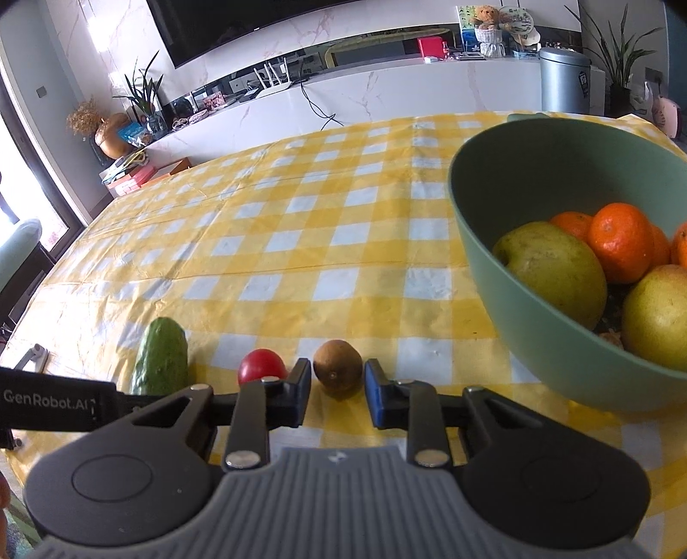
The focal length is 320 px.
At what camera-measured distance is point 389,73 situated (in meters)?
1.302

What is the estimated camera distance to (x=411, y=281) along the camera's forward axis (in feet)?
0.691

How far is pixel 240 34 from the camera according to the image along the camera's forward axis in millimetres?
1328

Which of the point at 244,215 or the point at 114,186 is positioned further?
the point at 114,186

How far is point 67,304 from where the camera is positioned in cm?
35.4

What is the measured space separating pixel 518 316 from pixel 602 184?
0.175 meters

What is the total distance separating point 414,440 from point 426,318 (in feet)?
0.427

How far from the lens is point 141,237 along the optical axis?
400 mm

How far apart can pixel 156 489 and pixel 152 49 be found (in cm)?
245.1

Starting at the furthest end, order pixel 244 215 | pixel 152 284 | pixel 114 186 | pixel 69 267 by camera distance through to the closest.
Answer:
pixel 114 186 > pixel 69 267 > pixel 244 215 > pixel 152 284

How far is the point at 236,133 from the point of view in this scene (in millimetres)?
1667

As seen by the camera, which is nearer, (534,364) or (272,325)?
(534,364)

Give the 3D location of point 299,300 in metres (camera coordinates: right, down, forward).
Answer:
(-0.028, 0.007, 0.227)

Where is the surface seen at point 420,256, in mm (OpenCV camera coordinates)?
(58, -24, 224)

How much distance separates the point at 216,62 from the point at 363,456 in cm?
222.8

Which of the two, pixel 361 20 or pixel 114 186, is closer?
pixel 361 20

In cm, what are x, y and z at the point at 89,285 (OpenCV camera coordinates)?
(-35.9, -0.7, 36.2)

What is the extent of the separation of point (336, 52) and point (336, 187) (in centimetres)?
171.0

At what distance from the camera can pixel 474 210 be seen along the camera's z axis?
5.97 inches

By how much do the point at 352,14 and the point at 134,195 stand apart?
60.52 inches

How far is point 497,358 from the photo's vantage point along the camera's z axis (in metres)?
0.157

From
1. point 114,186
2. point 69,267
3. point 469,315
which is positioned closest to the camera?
point 469,315

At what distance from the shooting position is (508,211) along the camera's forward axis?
7.27 inches
